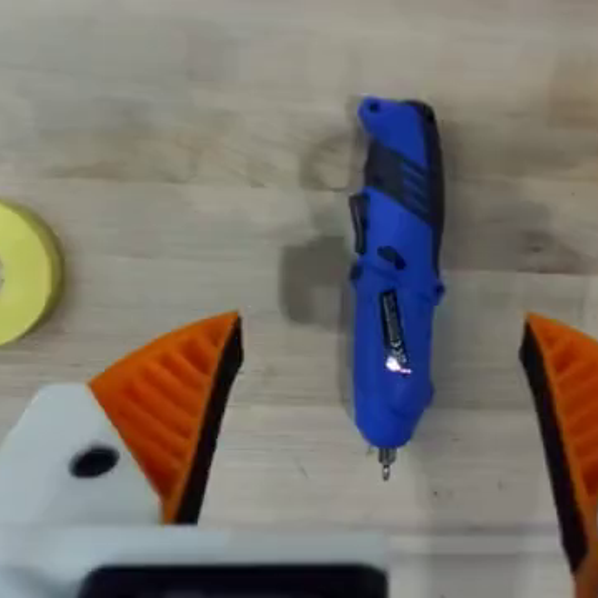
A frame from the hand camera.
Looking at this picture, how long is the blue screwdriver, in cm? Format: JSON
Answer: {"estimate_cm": 20.1}
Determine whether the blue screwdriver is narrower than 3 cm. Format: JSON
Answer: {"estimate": false}
